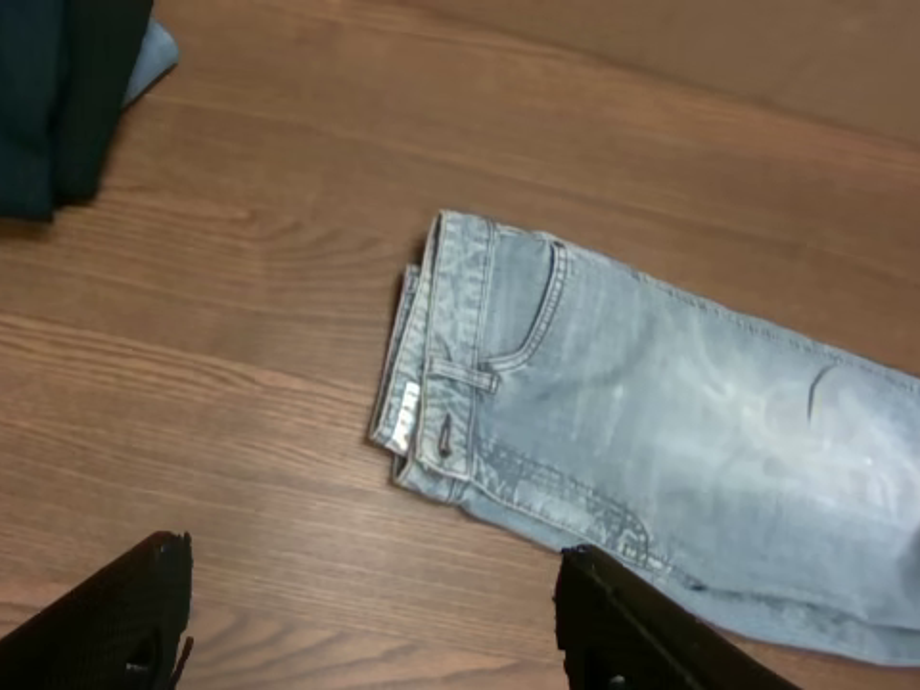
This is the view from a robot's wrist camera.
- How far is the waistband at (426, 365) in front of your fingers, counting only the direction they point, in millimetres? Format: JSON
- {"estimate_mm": 313}
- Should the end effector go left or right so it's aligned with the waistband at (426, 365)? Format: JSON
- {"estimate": "right"}
